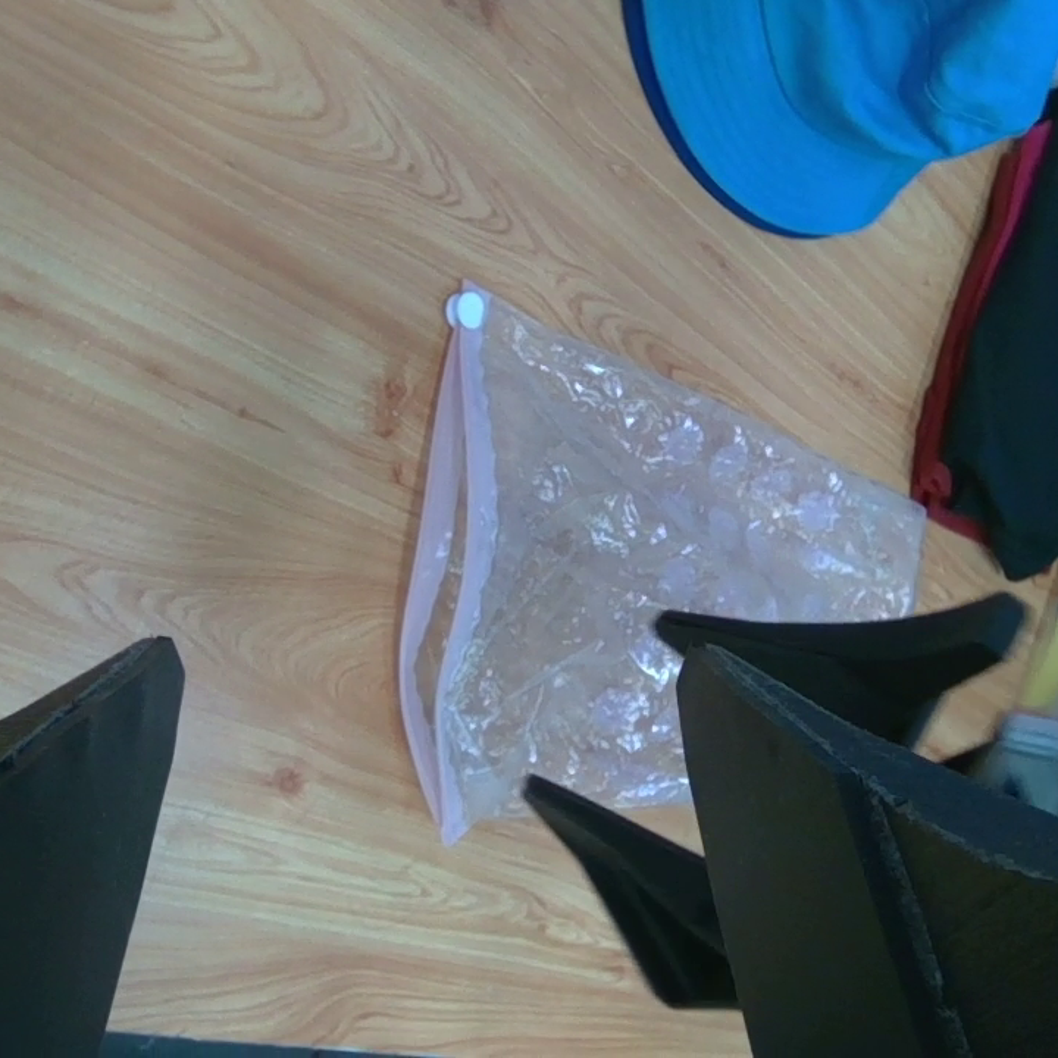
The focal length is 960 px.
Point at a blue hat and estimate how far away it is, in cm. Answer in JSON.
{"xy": [814, 93], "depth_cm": 46.6}
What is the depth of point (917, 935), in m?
0.07
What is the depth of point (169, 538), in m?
0.37
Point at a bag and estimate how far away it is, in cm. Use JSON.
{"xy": [626, 504], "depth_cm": 50.1}
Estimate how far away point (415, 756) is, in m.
0.45
